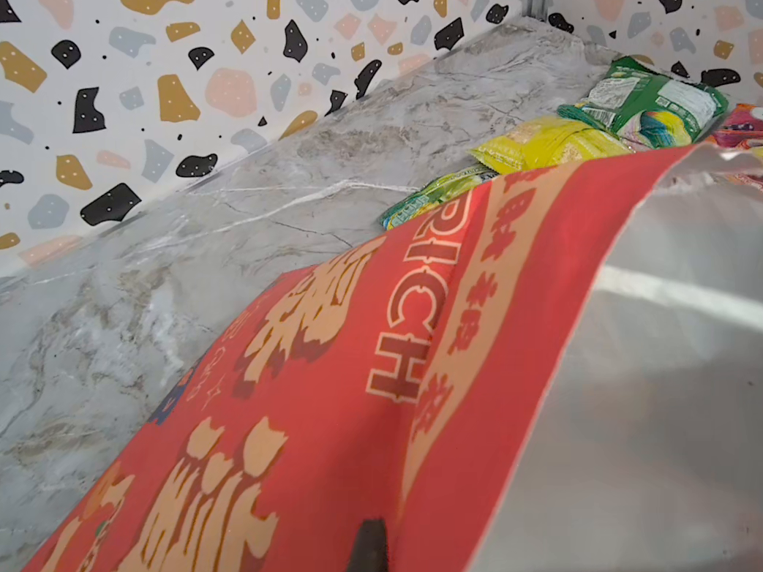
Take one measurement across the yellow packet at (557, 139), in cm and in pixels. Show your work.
Physical size ≈ 13.1 cm
Edges: (471, 153), (605, 132)
Apparent size = sqrt((605 - 471)^2 + (153 - 132)^2) = 136 px
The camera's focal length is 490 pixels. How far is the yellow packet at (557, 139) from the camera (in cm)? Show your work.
Distance = focal length * physical size / apparent size = 490 * 13.1 / 136 = 47.2 cm
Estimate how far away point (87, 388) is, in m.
0.385
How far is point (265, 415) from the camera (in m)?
0.143
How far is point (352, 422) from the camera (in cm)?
11.9
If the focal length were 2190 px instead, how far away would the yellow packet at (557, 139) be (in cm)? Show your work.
Distance = focal length * physical size / apparent size = 2190 * 13.1 / 136 = 210.9 cm
